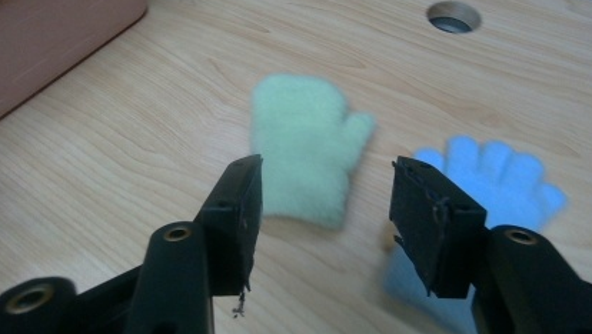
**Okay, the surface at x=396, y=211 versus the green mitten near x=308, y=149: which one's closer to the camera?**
The surface at x=396, y=211.

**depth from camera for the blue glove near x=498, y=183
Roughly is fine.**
0.19 m.

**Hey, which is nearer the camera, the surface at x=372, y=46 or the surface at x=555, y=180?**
The surface at x=555, y=180.

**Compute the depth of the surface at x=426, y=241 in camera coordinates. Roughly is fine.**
0.08 m.

